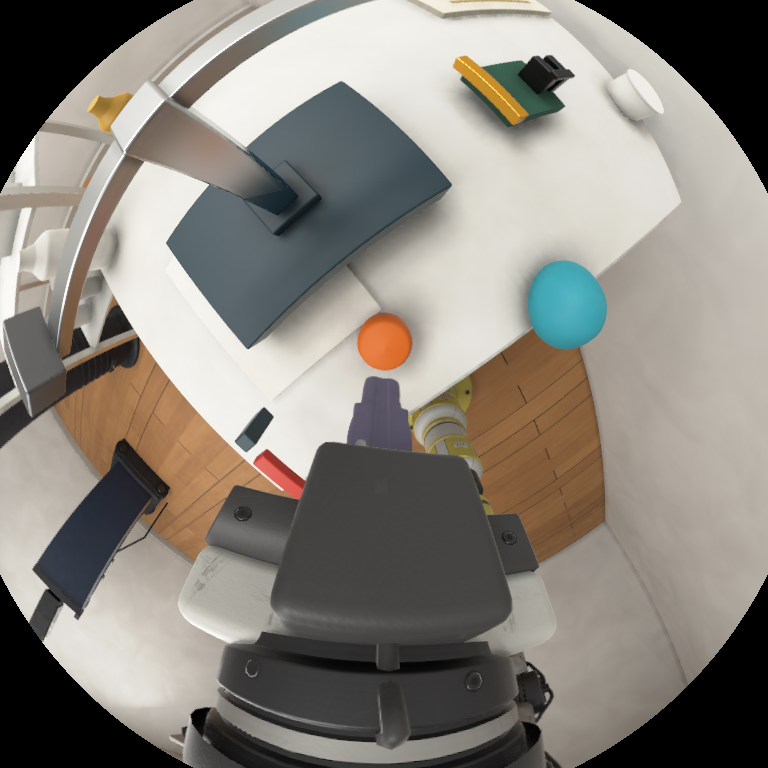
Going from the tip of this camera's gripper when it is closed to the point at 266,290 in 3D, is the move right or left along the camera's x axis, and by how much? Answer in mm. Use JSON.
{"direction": "left", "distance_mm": 102}

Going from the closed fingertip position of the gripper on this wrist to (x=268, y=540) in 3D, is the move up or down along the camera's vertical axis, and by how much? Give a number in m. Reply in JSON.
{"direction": "down", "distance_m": 0.031}

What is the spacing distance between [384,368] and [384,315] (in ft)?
0.166

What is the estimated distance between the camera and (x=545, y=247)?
0.234 metres

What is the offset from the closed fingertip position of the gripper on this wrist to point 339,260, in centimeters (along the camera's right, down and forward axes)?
(-3.5, -10.5, 2.5)

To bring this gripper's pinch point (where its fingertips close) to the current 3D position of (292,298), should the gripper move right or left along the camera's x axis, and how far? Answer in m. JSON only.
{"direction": "left", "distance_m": 0.077}

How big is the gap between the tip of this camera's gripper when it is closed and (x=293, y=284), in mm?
121

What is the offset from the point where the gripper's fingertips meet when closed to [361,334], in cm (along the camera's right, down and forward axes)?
(-1.9, -4.9, 6.6)

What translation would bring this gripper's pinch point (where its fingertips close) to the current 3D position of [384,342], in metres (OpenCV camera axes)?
(0.002, -0.041, 0.061)

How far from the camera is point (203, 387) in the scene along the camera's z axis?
0.303m

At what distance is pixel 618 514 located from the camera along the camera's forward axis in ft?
4.869

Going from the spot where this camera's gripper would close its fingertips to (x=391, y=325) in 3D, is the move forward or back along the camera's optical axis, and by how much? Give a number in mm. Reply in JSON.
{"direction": "forward", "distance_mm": 60}

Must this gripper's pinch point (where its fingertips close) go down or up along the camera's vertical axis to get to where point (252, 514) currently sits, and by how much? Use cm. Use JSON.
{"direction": "down", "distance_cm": 2.8}

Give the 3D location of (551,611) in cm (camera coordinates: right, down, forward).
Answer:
(3.7, 5.0, 3.2)

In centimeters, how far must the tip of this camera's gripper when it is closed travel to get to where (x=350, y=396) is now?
14.7

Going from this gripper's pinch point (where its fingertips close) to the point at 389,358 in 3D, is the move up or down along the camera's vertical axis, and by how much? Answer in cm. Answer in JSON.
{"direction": "up", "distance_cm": 2.7}

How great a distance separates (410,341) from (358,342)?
0.160 ft

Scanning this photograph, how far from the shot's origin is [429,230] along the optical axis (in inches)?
9.20

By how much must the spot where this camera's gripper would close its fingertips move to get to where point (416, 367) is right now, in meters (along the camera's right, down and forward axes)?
(0.039, -0.022, 0.127)

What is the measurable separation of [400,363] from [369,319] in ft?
0.173
